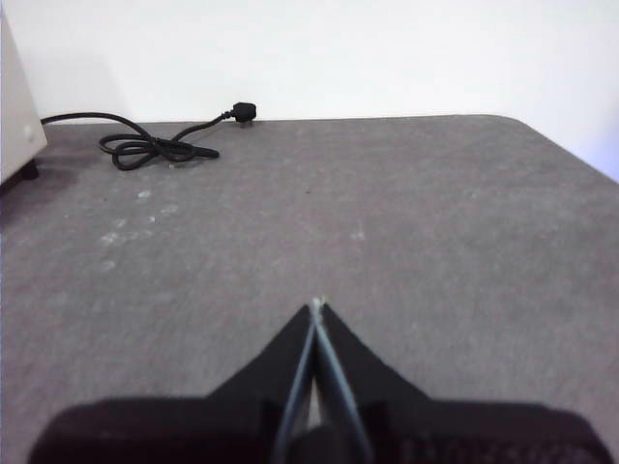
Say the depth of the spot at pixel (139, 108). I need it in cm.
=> about 71.9 cm
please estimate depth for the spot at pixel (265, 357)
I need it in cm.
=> about 9.4 cm
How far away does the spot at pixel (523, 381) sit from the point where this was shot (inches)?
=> about 10.7 in
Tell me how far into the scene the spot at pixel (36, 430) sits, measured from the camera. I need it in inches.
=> about 9.5 in
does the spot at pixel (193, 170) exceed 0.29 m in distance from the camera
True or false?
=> true
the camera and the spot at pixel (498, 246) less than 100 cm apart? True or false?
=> true
